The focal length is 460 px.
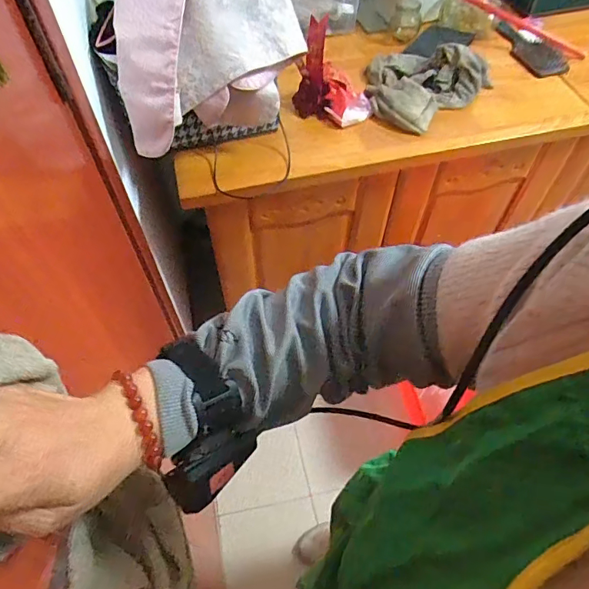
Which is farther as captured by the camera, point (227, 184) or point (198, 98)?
point (227, 184)

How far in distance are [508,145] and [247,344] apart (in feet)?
2.824

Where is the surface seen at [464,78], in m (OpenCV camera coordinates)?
(0.348, -0.447, 0.978)

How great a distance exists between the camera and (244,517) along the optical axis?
4.030 ft

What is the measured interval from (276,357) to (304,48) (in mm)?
695

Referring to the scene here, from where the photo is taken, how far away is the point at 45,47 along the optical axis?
517mm

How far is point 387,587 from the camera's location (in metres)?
0.235

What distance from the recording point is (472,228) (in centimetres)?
120.9

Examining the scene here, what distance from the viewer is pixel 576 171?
1130 mm

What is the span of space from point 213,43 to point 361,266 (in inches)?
23.44

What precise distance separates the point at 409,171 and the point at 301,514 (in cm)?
93.2

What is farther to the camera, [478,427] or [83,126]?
[83,126]

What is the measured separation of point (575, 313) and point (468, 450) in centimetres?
8.0

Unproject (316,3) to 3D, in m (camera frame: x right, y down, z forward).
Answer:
(0.053, -0.733, 1.174)

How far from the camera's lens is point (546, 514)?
0.182 m

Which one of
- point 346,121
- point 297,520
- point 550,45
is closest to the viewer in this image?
point 346,121

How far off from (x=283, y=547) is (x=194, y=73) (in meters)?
1.153

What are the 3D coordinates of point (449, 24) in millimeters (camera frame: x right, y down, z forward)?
(376, -660, 1160)

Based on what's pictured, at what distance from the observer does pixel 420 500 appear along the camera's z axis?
0.244 metres

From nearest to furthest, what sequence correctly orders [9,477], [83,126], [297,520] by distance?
[9,477] < [83,126] < [297,520]

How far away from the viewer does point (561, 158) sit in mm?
1060

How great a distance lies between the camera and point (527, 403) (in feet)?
0.678
